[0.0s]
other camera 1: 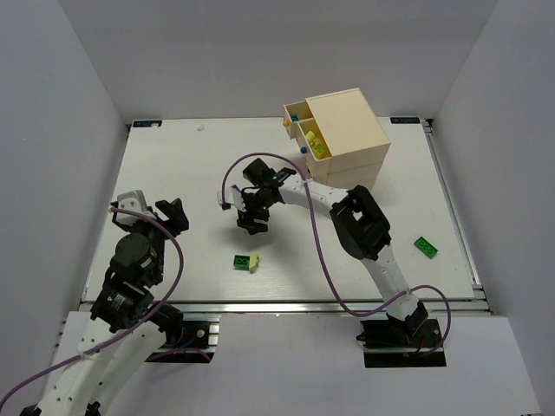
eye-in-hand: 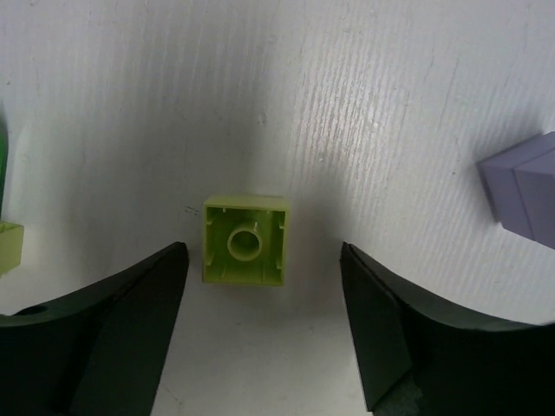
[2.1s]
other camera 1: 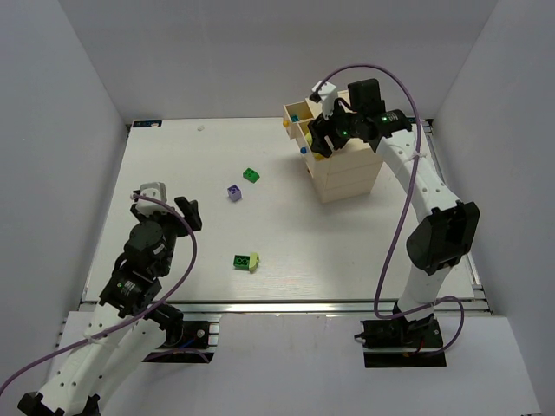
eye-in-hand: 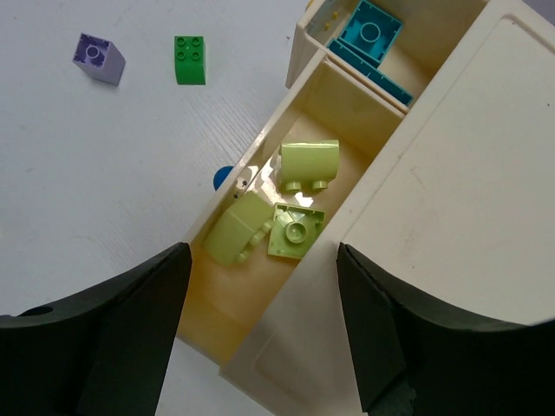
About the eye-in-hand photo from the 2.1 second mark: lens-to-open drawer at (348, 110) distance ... 186 mm
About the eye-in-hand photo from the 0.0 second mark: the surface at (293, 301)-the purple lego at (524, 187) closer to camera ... the purple lego at (524, 187)
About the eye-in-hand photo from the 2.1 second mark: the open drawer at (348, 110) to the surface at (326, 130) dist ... 40 mm
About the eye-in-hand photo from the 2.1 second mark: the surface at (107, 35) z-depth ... 384 mm
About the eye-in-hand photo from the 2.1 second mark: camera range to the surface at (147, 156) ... 383 mm
